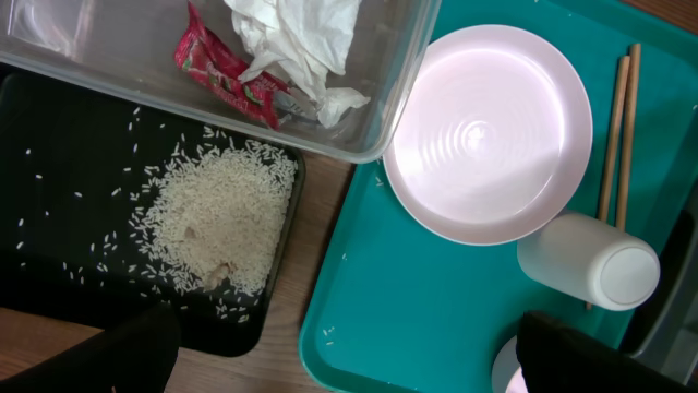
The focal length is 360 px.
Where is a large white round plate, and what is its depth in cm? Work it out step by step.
Location: (485, 157)
Edge pixels: (453, 241), (536, 35)
Size in pixels = √((536 - 453)² + (241 - 35)²) = 222 px
Physical size ≈ 19.0 cm
Distance = focal length × physical size / size in pixels = 360 × 19.0 / 222 = 30.8 cm
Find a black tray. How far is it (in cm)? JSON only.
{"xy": [67, 121], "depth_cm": 29.3}
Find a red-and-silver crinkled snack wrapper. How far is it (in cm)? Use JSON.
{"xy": [204, 58], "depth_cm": 25.0}
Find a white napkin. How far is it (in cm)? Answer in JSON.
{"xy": [297, 32], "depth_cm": 25.0}
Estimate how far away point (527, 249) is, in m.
0.325
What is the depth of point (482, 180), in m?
0.324
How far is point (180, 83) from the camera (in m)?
0.294
